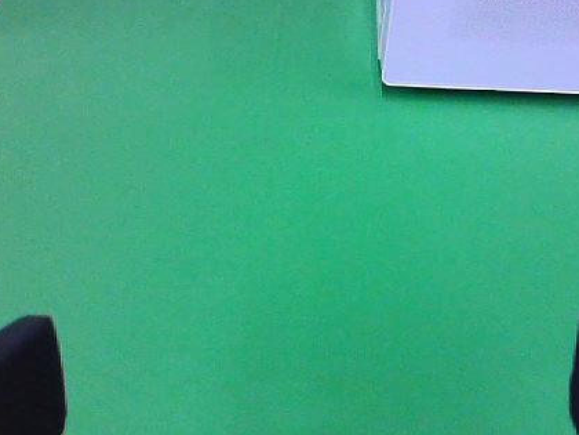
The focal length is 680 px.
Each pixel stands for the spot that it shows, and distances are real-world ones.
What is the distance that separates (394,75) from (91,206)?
0.24 metres

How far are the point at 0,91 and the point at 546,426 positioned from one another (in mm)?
460

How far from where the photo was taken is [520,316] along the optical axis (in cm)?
40.8

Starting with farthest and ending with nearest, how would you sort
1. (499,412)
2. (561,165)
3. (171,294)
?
(561,165) → (171,294) → (499,412)

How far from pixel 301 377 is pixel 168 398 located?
0.07 m

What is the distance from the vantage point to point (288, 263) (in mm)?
437

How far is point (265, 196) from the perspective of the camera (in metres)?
0.47

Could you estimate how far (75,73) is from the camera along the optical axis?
0.56 m

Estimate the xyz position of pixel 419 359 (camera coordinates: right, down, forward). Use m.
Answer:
(0.075, 0.081, 0.392)

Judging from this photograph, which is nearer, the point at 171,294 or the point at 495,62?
the point at 171,294

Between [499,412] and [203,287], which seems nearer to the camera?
[499,412]

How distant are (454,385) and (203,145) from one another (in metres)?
0.25

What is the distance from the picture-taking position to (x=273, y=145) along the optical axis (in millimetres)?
504

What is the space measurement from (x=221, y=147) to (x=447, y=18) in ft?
0.62

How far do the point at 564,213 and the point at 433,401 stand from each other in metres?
0.17

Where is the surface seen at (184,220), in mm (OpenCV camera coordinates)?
(-71, 2, 461)

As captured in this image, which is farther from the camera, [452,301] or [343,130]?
[343,130]

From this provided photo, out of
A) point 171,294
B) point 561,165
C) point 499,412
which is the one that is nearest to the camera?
point 499,412

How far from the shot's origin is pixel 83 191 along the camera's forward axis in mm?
480

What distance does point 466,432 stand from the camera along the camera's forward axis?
0.36m

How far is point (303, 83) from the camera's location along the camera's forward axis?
1.800ft

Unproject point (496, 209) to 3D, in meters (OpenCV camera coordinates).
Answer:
(0.142, -0.006, 0.461)

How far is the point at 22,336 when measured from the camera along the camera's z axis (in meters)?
0.11
